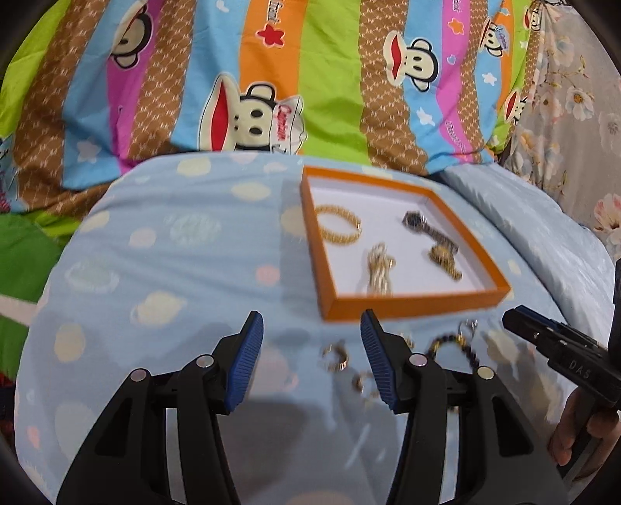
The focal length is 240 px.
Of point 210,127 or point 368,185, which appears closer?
point 368,185

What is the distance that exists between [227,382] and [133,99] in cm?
57.2

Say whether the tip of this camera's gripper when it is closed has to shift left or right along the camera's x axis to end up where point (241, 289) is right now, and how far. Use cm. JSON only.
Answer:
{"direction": "left", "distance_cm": 5.2}

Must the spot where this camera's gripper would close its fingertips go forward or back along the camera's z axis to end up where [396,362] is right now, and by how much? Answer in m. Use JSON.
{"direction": "back", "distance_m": 0.056}

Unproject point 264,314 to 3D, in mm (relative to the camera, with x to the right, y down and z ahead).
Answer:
(-32, 43, 161)

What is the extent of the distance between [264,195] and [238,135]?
0.204 metres

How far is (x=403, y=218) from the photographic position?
0.984 feet

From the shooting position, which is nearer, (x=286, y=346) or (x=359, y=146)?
(x=286, y=346)

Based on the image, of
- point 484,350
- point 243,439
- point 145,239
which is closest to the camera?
point 243,439

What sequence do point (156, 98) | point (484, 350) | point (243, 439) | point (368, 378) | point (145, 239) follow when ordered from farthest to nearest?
point (156, 98)
point (145, 239)
point (484, 350)
point (368, 378)
point (243, 439)

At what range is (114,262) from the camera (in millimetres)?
160

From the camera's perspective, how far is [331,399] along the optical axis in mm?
125

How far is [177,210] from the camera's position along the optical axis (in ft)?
0.745

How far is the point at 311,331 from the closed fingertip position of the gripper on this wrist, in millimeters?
33

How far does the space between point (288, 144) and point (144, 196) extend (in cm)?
29.6

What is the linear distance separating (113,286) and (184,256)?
0.071 metres

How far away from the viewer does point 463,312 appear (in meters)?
0.190

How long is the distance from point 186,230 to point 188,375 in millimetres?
174

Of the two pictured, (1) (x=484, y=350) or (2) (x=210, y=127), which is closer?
(1) (x=484, y=350)

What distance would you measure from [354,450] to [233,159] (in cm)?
37.7

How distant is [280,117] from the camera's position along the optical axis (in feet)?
1.403

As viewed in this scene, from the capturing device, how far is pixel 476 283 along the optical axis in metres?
0.230

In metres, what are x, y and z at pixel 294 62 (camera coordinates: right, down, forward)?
(-0.034, -0.401, 0.388)

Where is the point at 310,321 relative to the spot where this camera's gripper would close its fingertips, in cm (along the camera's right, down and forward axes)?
(0.0, 1.4, 3.3)

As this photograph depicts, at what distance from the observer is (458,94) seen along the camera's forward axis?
1.776 feet

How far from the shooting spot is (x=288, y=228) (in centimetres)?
23.7

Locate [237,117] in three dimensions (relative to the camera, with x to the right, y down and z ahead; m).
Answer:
(-0.134, -0.249, 0.375)
